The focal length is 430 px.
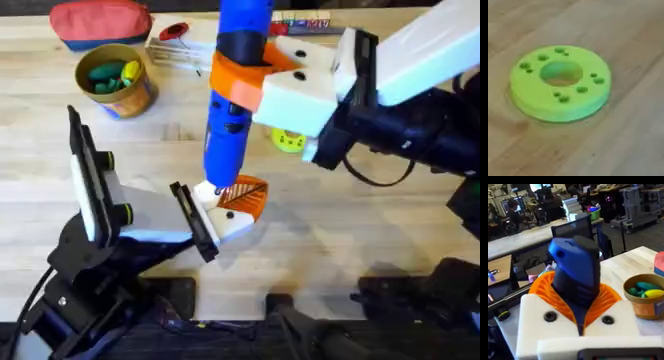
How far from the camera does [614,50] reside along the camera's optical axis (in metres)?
0.460

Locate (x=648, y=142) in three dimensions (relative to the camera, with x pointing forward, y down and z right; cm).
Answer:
(36.6, 4.6, 6.1)

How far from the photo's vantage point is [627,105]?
39.9 centimetres

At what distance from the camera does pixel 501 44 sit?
18.32 inches

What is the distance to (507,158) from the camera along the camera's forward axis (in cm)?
35.7

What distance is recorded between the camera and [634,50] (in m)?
0.460

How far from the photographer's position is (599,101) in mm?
385

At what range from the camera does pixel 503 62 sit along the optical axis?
444mm

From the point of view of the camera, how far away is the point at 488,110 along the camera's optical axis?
39.7cm

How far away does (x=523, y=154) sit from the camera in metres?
0.360

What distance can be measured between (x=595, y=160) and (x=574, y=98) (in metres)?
0.057

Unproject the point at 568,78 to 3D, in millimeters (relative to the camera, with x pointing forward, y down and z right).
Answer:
(420, -9, -6)

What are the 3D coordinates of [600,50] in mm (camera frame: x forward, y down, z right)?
(460, -39, 26)
